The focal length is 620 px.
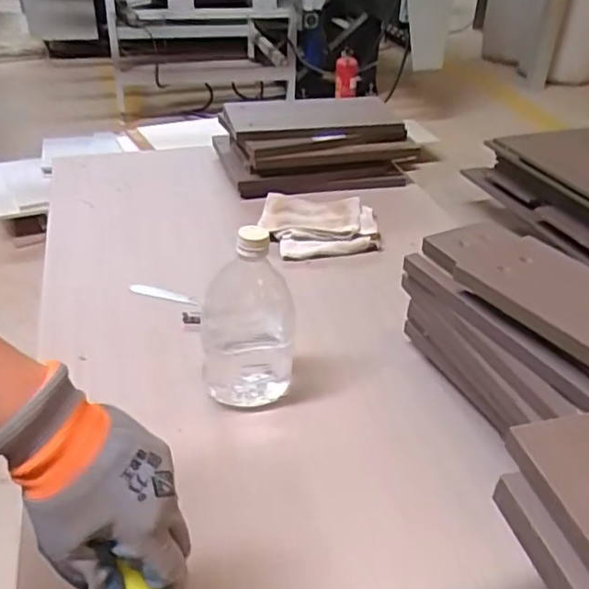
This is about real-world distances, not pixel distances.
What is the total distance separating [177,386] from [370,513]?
254 millimetres

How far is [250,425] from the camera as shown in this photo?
66.2 cm

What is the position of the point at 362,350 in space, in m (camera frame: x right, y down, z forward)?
(0.084, 0.069, 0.769)

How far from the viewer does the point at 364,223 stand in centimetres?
99.3

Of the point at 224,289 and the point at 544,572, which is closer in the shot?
the point at 544,572

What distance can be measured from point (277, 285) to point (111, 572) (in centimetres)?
33.9

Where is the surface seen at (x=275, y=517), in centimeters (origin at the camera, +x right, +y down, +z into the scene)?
(-1.7, 20.2, 56.1)

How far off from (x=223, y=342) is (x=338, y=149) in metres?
0.58

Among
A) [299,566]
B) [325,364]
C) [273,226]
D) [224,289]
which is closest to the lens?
[299,566]

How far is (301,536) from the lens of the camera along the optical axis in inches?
21.40

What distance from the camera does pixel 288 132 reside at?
1.11 meters

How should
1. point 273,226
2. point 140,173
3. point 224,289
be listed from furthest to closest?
point 140,173
point 273,226
point 224,289

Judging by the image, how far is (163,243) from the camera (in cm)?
117.7

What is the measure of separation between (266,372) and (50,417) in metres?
0.33

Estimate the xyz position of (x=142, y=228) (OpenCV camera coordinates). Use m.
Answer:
(-0.282, -0.123, 1.167)

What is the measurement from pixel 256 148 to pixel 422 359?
53.5 centimetres

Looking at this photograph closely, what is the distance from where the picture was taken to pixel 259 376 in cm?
66.5

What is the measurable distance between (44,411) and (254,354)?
31.9 centimetres

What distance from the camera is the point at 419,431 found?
2.129ft

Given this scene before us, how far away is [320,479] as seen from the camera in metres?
0.60

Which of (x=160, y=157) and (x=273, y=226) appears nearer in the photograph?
(x=273, y=226)

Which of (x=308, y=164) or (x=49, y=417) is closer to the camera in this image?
(x=49, y=417)

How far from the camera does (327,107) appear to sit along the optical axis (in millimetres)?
1168
